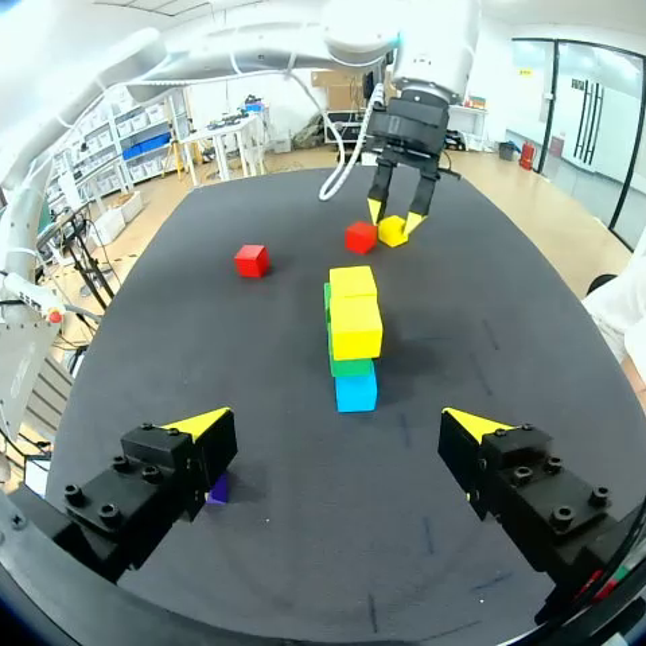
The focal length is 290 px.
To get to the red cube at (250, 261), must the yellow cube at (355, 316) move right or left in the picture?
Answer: left
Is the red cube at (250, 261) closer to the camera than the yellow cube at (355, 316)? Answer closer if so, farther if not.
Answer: farther
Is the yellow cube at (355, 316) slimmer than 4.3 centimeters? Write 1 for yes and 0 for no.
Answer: 1
